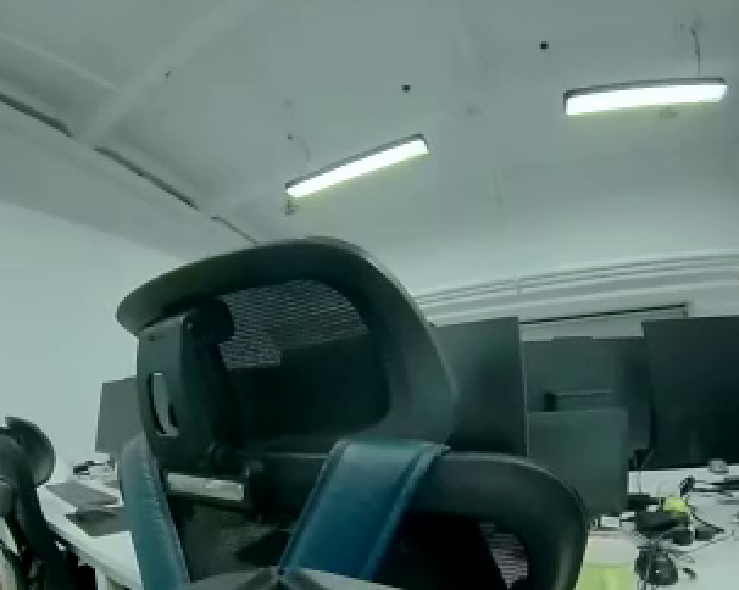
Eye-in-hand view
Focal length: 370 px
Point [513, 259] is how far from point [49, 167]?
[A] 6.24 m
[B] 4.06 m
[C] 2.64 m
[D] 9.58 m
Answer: [B] 4.06 m
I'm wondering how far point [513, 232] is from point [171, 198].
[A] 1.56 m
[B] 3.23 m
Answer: [B] 3.23 m
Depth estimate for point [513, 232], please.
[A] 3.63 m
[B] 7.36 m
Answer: [A] 3.63 m
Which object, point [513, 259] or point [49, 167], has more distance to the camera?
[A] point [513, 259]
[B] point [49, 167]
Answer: [A] point [513, 259]
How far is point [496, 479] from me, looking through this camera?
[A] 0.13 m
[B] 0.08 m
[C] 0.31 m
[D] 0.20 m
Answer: [D] 0.20 m
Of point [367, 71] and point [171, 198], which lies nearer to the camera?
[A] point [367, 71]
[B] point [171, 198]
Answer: [A] point [367, 71]
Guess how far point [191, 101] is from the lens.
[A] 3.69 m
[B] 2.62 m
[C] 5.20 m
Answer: [B] 2.62 m
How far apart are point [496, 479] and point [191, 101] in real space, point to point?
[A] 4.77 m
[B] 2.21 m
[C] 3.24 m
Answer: [C] 3.24 m
